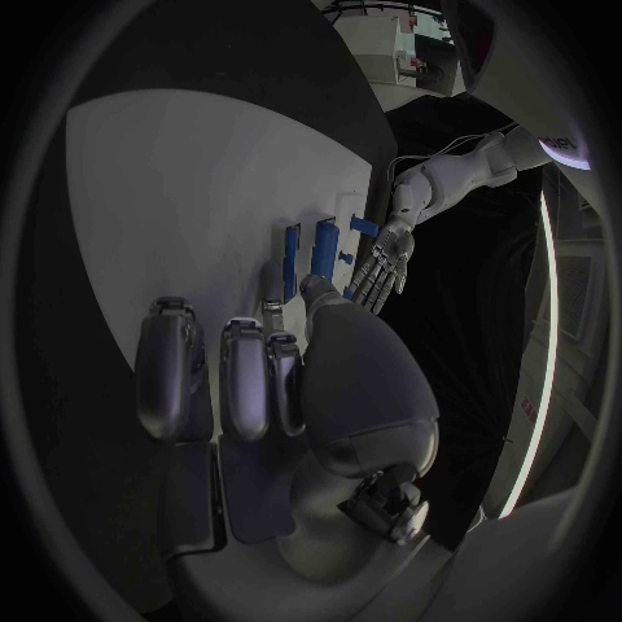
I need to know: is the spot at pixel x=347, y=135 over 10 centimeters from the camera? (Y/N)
Y
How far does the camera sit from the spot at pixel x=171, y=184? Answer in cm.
5.7
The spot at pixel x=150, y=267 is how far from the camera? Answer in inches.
2.4
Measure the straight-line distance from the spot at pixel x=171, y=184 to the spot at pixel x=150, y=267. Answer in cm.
3.2
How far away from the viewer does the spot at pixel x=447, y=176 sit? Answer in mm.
297
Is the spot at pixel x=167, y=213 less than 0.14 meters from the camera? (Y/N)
Y
